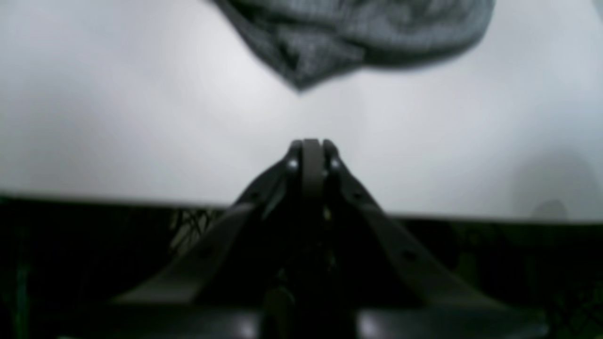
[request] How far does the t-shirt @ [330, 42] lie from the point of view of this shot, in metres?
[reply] 0.22
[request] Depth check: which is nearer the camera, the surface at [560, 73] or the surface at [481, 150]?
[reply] surface at [481, 150]
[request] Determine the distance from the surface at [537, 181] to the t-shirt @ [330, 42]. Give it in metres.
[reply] 0.22
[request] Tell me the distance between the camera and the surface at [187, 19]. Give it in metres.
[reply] 0.20
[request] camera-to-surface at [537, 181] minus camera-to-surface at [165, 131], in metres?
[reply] 0.05
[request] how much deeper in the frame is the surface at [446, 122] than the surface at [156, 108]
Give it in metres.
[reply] 0.04
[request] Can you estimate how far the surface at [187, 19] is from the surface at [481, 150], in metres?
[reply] 0.27
